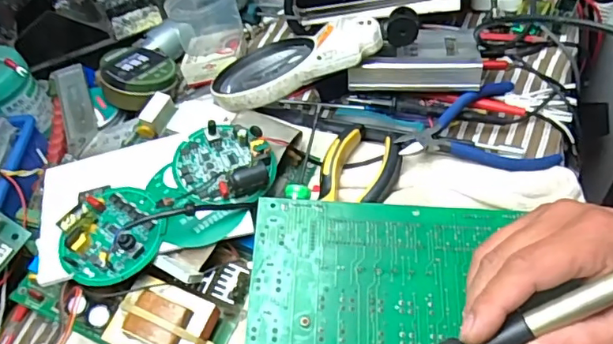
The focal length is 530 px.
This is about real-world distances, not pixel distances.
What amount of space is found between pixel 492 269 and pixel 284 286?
0.123m

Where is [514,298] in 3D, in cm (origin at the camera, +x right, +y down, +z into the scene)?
(10.3, 6.3, 26.1)

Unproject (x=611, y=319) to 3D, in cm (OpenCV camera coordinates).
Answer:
(15.0, 7.3, 26.1)

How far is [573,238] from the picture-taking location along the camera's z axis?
261 mm

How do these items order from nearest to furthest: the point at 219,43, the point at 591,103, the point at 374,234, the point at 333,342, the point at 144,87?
the point at 333,342 → the point at 374,234 → the point at 144,87 → the point at 219,43 → the point at 591,103

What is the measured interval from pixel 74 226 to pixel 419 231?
0.224 meters

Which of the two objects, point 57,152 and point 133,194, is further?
point 57,152

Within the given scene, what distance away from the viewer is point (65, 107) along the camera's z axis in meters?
0.480

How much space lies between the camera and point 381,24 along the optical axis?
0.406 m

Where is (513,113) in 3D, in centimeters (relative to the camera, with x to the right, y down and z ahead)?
(16.6, -4.7, 42.5)

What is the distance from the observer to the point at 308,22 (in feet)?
1.603

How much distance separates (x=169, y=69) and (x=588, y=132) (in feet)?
2.050

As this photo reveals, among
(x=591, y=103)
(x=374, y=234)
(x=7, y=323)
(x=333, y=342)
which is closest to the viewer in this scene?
(x=333, y=342)

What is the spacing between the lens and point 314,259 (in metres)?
0.336

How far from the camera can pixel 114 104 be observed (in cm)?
47.0

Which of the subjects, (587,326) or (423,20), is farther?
(423,20)

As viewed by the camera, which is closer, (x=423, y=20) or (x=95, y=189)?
(x=95, y=189)

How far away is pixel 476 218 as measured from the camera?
35.2 cm

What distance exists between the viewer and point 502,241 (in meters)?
0.295

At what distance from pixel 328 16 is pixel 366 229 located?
22.8 cm

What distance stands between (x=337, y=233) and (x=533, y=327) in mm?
128

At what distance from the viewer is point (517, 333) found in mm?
266

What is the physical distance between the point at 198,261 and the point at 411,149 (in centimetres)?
17.0
